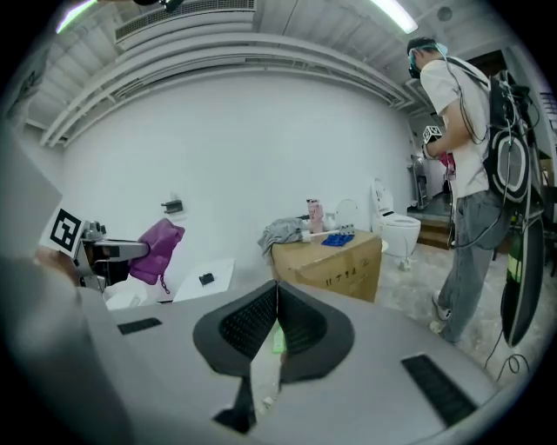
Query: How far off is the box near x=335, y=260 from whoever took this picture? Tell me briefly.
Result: 57.0 centimetres from the camera.
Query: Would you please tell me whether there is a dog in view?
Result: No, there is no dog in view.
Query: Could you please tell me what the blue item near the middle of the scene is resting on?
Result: The blue item is resting on top of a cardboard box.
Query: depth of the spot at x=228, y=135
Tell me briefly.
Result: Looks like 108.3 centimetres.
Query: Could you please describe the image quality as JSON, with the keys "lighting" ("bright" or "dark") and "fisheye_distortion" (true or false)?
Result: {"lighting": "bright", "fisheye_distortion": true}
